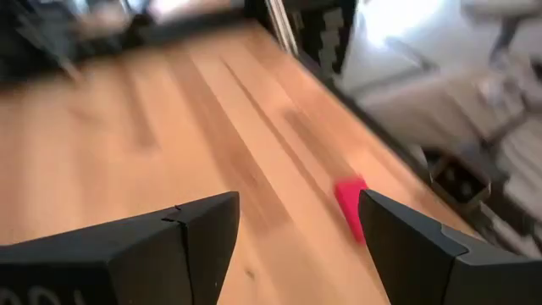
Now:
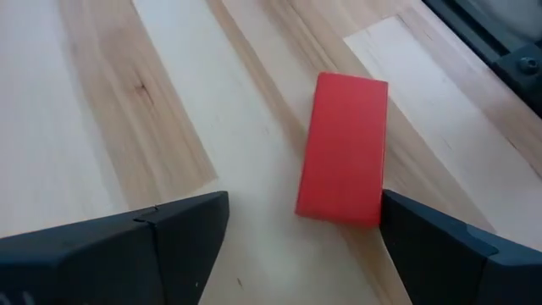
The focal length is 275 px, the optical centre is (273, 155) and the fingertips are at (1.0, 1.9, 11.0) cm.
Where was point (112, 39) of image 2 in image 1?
[235, 157]
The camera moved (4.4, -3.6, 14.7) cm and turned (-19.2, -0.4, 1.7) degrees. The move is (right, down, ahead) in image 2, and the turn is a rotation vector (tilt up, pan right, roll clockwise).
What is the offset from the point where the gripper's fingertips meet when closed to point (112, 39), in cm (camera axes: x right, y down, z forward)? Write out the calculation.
Same point in image 1: (235, 157)
Lens distortion: small
Corrected for the turn = (235, 157) rotated by (19.2, 0.4, -1.7) degrees = (234, 63)
Shift in x = 234 - 112 = 122 px
Pixels from centre = 234 - 273 = -39 px
Depth = (focal length · move right - pixels from centre · move ahead) / shift = (275 · 4.4 - (-39) · 14.7) / 122 = (1210 - (-573.3)) / 122 = 1783.3 / 122 = 14.6 cm
Right of the camera ≈ -8.7 cm
Down from the camera ≈ -6.2 cm
From the fingertips = (right, down, depth) - fingertips = (-8.7, -6.2, 14.6) - (1.0, 1.9, 11.0) = (-9.7, -8.1, 3.6) cm
Between the fingers? no
